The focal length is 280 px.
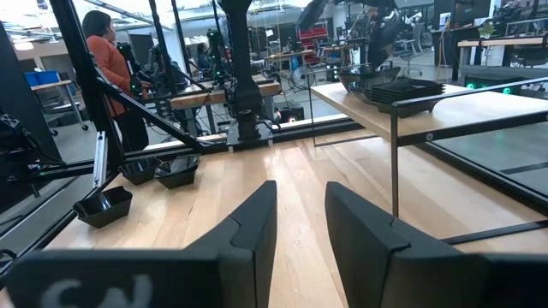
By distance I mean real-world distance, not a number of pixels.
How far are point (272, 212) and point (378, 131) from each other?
270mm

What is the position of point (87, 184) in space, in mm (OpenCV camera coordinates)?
(-455, 71, 673)

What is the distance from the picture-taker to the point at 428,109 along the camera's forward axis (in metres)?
0.333

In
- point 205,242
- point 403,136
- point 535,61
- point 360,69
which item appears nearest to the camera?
point 205,242

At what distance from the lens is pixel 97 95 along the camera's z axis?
679mm

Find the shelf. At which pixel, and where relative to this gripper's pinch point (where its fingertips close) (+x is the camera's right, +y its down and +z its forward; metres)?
(467, 109), offset (0.224, -0.074, 0.224)

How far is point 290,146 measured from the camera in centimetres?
73.5

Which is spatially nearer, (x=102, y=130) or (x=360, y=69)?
(x=360, y=69)

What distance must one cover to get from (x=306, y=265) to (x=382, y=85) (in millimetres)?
261

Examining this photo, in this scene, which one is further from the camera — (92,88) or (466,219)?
(92,88)

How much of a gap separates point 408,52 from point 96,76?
3.627 metres

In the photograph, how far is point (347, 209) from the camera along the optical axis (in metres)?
0.082

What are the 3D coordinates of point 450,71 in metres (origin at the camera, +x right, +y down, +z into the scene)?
(1.916, -0.910, 2.990)

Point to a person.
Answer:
[108,63]

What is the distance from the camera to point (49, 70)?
3328mm

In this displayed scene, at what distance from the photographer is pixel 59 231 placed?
1.607 ft

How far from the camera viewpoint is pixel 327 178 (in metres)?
0.543

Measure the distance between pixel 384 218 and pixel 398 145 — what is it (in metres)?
0.236

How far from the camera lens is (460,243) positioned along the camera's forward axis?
33.8 centimetres
